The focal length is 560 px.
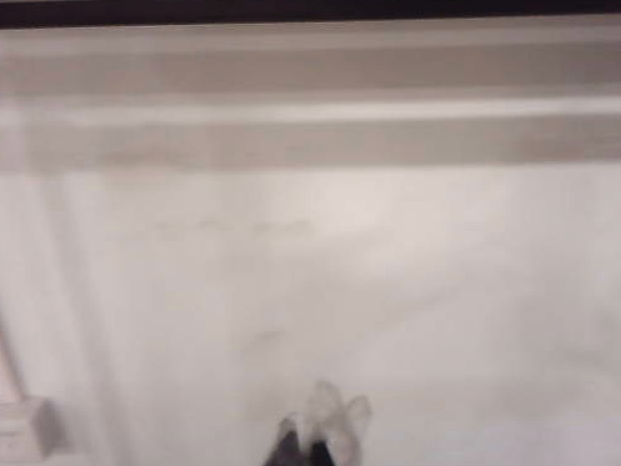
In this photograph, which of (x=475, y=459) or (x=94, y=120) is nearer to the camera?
(x=94, y=120)

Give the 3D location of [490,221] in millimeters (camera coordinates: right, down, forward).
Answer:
(152, -9, 469)

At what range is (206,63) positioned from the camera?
40.4cm

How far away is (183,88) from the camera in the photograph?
415 millimetres

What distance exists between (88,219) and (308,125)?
197 mm

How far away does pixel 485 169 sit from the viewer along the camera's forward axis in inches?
17.58

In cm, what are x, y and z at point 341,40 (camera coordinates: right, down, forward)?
(2.2, -13.5, 39.4)

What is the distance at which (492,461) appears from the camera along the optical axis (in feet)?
2.05

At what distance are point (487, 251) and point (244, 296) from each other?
0.720 feet

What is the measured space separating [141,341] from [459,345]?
29.9cm

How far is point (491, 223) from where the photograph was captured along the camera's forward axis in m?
0.47

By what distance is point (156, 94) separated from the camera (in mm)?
419

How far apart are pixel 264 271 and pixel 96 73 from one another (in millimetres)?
203

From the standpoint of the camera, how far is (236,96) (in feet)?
1.37

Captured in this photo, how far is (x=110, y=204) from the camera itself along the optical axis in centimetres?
46.8

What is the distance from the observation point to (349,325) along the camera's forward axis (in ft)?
1.73

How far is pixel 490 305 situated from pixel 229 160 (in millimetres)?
268

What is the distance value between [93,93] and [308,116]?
155 mm

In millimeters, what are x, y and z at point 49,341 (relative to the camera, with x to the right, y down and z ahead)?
(-238, 99, 543)
